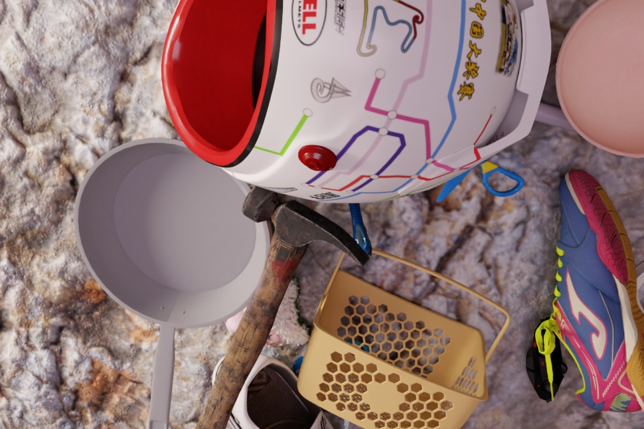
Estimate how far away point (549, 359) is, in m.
0.646
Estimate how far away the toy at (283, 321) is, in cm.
69.8
